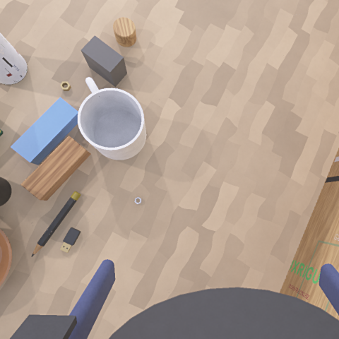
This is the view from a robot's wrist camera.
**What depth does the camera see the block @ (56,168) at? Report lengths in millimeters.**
Its depth is about 394 millimeters.

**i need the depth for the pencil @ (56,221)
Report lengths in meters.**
Looks like 0.401 meters.

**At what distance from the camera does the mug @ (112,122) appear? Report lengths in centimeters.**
The mug @ (112,122) sits about 43.0 centimeters away.

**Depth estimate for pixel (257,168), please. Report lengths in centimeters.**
Its depth is about 43.5 centimeters.

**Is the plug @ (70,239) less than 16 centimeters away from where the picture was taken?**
No.

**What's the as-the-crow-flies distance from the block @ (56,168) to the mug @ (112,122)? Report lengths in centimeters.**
It's about 10.9 centimeters.

